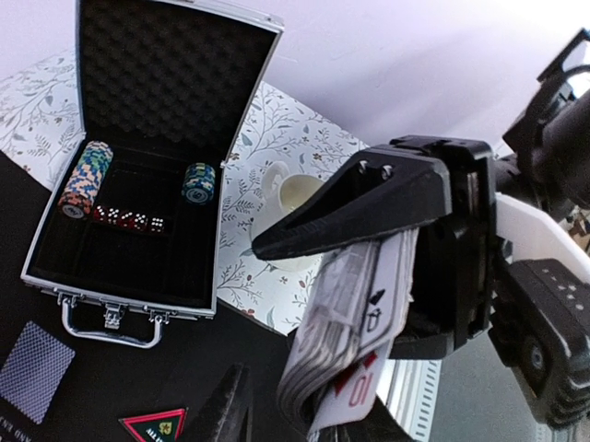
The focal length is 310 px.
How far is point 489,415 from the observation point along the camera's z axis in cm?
37.8

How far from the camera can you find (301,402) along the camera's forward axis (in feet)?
0.249

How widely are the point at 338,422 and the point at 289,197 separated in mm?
330

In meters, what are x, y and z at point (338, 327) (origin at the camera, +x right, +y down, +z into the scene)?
(0.013, 0.030, 0.081)

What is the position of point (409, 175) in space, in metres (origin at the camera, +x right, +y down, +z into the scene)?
(0.042, -0.015, 0.107)

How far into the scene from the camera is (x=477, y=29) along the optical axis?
466 mm

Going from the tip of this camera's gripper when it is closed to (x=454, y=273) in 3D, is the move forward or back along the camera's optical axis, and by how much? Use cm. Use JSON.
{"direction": "forward", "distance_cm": 2.5}

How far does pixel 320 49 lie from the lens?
24.35 inches

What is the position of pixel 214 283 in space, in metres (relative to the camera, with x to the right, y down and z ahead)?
(-0.080, 0.068, 0.312)

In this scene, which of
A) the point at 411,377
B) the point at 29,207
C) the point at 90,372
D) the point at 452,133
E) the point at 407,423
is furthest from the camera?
the point at 452,133

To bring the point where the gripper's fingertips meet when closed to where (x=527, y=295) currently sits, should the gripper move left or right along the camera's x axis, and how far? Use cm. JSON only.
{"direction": "right", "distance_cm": 6.7}

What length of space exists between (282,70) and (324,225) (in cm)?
66.5

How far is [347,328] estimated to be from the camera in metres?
0.080

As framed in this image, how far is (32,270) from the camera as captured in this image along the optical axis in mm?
229

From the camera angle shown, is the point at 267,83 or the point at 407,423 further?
the point at 267,83

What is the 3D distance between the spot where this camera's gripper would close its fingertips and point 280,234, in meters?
0.057

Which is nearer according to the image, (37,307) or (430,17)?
(37,307)

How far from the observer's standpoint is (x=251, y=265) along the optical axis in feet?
1.246

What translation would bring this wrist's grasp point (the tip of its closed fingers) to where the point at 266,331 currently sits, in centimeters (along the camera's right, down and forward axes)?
(-2.9, 7.7, 24.2)

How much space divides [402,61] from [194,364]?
644mm

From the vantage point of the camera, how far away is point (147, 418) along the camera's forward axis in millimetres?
229

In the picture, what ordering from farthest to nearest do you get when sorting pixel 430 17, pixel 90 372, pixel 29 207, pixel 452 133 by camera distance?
pixel 452 133 > pixel 430 17 > pixel 29 207 > pixel 90 372

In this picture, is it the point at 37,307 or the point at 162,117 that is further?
the point at 162,117

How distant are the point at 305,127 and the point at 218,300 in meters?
0.401

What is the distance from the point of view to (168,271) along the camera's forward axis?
1.027 feet

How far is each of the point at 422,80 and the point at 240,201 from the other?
46.3 centimetres

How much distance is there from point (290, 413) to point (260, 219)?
31.3cm
